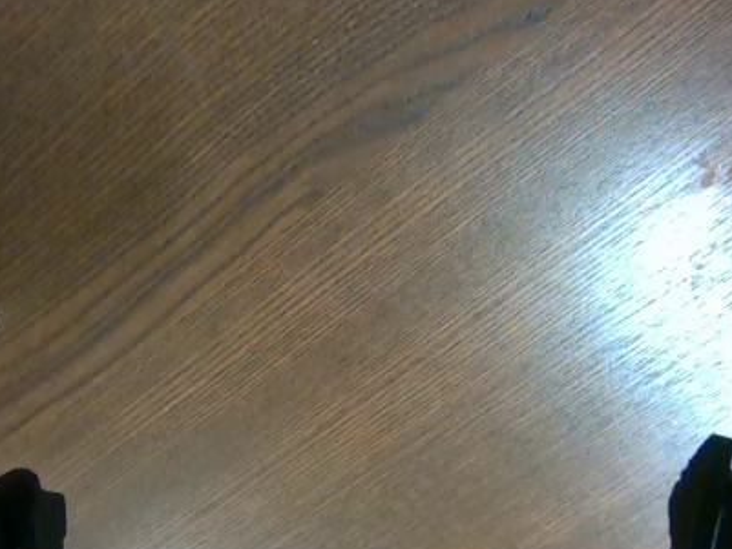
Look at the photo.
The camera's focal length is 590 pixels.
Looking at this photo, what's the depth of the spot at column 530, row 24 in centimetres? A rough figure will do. 20 cm
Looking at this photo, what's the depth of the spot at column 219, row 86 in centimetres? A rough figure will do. 19 cm
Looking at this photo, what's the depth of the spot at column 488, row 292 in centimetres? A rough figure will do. 22 cm
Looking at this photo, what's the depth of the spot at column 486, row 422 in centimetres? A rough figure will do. 24 cm
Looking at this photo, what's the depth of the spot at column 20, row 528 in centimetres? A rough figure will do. 8 cm
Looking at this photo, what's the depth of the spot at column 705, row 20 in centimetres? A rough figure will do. 21 cm
